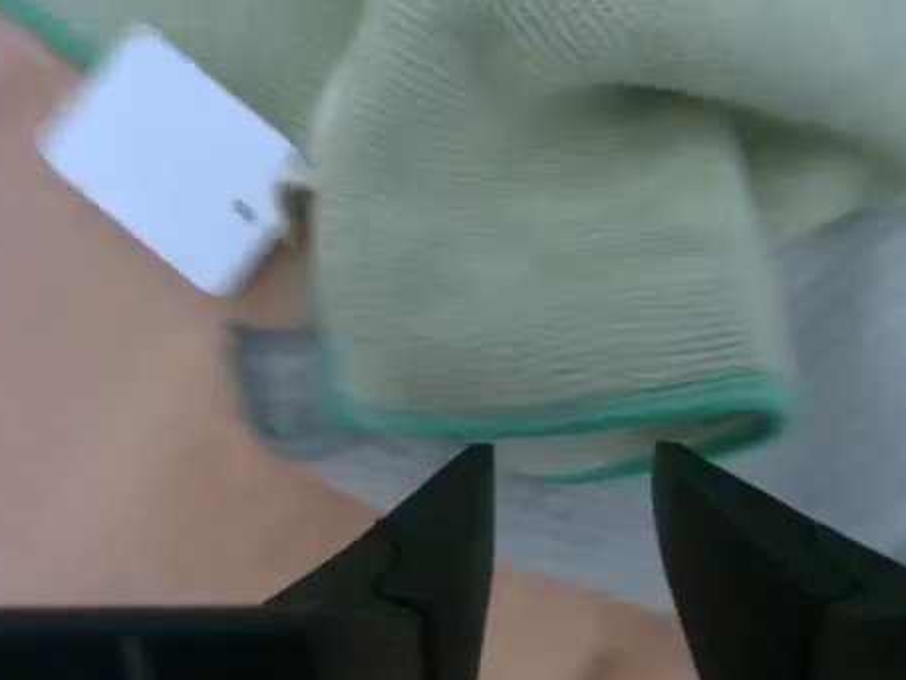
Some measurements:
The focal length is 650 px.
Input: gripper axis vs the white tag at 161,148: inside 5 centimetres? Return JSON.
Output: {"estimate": false}
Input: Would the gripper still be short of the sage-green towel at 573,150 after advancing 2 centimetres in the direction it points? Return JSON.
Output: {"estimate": true}
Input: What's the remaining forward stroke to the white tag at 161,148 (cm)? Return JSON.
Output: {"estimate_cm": 4.5}
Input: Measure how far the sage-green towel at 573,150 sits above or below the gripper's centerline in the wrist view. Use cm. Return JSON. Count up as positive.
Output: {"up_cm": 5.2}
